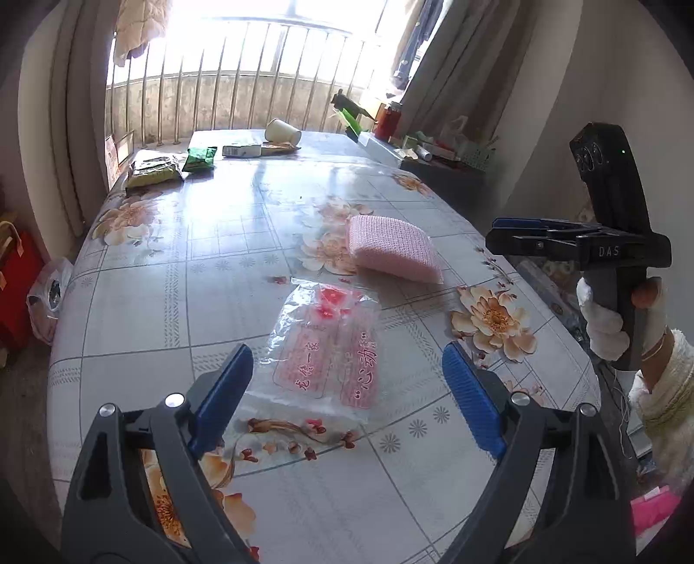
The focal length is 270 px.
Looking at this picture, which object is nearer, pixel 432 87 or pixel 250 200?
pixel 250 200

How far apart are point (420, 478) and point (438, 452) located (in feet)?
0.08

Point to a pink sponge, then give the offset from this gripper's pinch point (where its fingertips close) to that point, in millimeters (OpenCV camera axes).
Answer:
(393,247), offset (45, -63, 134)

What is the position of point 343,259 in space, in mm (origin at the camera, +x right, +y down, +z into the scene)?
(-6, -18, 284)

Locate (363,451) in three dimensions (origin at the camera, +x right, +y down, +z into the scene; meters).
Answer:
(0.010, 0.115, 0.148)

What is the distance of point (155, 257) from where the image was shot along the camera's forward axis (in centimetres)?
21.4

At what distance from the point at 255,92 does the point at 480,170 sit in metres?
1.65

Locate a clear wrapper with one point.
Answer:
[321,347]

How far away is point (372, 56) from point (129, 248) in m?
2.21

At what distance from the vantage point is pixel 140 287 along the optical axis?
185 mm

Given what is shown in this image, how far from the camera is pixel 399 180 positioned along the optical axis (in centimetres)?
51.3

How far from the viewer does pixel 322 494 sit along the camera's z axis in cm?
12.0

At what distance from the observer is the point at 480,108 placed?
43.12 inches

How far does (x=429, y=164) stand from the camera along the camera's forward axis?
968 millimetres

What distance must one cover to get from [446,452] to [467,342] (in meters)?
0.12

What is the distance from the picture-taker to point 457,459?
0.494 ft

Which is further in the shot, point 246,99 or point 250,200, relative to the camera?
point 246,99

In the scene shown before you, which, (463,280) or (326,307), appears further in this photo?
(463,280)

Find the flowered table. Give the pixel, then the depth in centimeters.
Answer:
(174,304), 18.7 centimeters

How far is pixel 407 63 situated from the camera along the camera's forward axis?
1.24m
